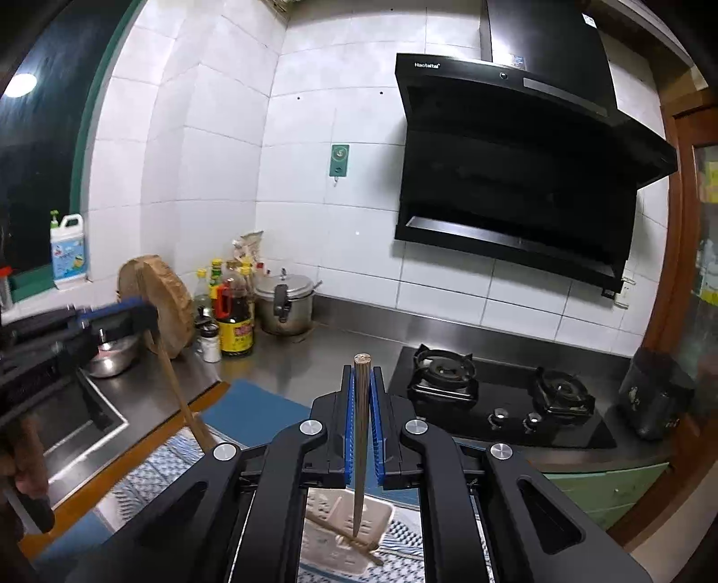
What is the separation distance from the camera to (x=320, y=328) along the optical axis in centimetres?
107.8

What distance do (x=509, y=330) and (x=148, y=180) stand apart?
1442 mm

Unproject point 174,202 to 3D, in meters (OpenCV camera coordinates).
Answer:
(-0.572, -0.323, 0.683)

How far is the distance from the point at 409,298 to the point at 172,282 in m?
0.79

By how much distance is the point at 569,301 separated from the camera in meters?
0.82

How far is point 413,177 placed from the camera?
31.72 inches

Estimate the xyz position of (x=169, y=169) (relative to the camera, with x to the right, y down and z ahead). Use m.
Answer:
(-0.605, -0.439, 0.659)

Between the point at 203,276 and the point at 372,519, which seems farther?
the point at 203,276

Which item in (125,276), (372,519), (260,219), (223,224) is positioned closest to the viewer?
(372,519)

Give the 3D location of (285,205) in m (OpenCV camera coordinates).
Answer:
(-0.295, -0.406, 1.050)

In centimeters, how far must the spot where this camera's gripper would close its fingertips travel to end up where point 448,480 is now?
7.5

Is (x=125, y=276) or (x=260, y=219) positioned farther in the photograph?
(x=260, y=219)

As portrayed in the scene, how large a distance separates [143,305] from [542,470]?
78.3cm

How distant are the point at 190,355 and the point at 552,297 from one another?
1269 mm

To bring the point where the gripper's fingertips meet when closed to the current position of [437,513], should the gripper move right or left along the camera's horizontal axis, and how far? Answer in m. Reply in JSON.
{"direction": "right", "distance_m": 0.017}

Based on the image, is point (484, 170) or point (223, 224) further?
point (223, 224)

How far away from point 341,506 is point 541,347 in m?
0.94

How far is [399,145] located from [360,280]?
529 millimetres

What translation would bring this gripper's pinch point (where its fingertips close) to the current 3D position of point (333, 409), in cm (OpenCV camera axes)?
(-1.0, 0.1, -3.6)

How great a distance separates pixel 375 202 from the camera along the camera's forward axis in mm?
944

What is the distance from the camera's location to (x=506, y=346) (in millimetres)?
918

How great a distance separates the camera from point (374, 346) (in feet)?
3.23

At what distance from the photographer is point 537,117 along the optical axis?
491mm

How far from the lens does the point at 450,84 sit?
48.9 centimetres

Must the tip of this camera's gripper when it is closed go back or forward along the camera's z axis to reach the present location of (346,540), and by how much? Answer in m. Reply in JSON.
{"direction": "forward", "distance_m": 0.094}

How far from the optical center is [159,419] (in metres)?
0.48

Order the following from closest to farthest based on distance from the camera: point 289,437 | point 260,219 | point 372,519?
point 289,437 → point 372,519 → point 260,219
